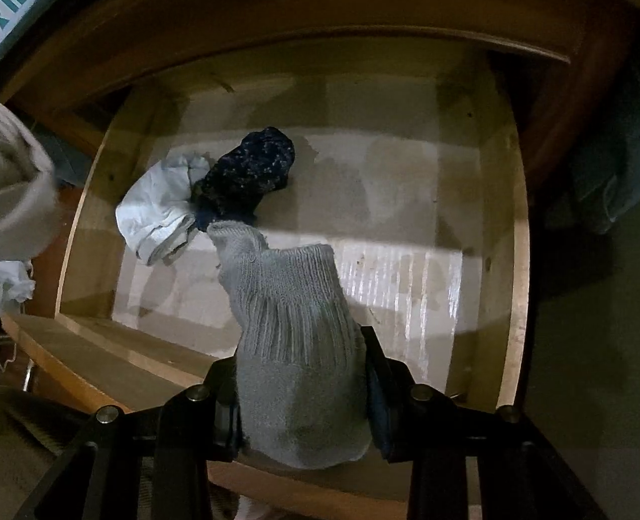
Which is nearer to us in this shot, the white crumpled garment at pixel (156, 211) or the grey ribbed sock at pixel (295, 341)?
The grey ribbed sock
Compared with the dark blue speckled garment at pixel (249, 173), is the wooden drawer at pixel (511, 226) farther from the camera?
No
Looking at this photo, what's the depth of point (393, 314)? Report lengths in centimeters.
22.6 centimeters
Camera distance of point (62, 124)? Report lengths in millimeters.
209 millimeters
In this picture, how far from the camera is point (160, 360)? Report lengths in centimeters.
18.6 centimeters
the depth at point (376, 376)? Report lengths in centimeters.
8.9 centimeters
